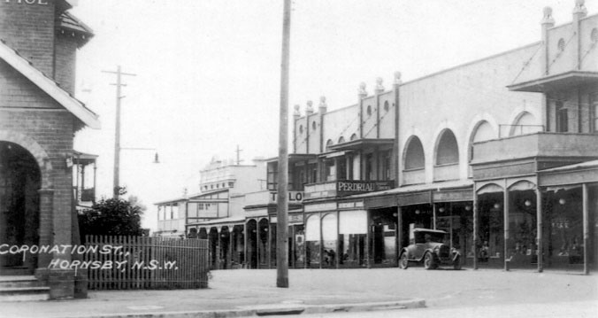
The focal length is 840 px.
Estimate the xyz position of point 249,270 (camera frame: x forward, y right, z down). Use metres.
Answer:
(40.22, -2.40, 5.34)

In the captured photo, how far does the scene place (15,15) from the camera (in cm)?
1831

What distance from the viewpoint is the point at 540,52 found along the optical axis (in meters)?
32.1

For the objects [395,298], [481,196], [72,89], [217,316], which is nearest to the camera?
[217,316]

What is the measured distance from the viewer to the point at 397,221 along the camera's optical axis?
4025cm

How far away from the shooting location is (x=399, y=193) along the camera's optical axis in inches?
1480

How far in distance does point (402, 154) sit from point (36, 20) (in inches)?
1053

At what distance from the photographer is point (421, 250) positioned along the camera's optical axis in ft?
104

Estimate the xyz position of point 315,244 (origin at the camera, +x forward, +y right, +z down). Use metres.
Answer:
(47.72, 0.93, 4.88)

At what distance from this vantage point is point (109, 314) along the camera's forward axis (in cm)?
1406

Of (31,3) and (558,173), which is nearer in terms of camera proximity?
(31,3)

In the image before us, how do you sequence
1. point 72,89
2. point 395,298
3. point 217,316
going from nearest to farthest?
point 217,316 → point 395,298 → point 72,89

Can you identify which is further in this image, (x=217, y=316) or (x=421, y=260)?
(x=421, y=260)

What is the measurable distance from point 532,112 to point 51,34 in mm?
20280

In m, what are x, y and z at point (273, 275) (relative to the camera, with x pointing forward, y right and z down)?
(32.62, -0.98, 4.51)

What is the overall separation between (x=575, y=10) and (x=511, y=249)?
8988 millimetres

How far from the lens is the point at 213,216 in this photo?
7012 centimetres

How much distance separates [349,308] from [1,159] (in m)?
8.73

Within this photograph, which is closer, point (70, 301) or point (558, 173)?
point (70, 301)

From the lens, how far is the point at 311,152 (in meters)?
53.5

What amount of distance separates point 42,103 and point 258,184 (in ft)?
198

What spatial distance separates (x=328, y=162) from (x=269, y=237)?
6.01 meters

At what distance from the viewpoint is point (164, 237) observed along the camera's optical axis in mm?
22266
